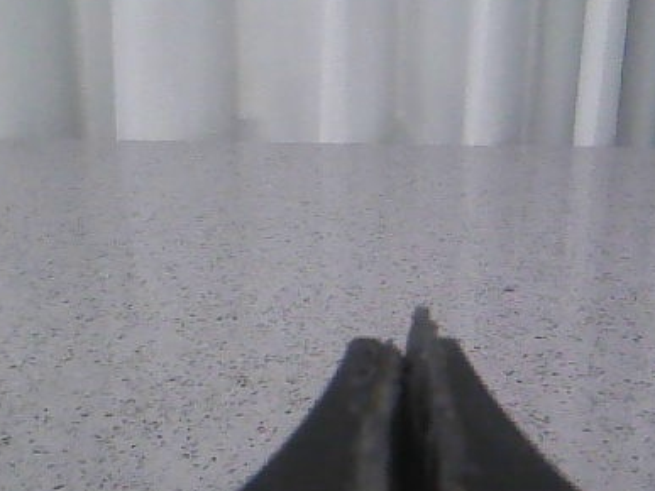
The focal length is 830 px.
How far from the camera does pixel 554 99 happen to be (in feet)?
2.464

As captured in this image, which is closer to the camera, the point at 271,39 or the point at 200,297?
the point at 200,297

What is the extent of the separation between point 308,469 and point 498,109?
0.694m

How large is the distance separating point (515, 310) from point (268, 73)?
0.420 m

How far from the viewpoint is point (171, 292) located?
436 millimetres

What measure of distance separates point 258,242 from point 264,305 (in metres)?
0.091

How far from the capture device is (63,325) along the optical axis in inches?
15.75

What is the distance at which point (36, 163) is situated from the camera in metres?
0.696

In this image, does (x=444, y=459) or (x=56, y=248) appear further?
(x=56, y=248)

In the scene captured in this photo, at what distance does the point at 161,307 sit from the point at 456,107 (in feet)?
1.377

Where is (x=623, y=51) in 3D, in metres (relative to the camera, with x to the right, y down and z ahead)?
(0.271, -0.178, 0.735)

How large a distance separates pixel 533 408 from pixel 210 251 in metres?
0.232

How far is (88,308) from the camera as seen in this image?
16.45 inches

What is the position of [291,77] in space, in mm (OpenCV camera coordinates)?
(-32, -152, 750)

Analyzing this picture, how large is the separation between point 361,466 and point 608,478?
22.7 cm

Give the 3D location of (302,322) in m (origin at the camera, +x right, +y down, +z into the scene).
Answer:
(-0.012, 0.036, 0.398)

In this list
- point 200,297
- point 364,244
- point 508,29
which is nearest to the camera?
point 200,297

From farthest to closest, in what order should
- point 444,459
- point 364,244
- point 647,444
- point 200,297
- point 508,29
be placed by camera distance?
point 508,29 → point 364,244 → point 200,297 → point 647,444 → point 444,459

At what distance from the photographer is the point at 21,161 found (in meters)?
0.696

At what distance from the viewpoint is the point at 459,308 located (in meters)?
0.411

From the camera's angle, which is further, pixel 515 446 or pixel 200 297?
pixel 200 297

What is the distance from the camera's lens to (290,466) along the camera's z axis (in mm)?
83

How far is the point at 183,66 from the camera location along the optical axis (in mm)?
743
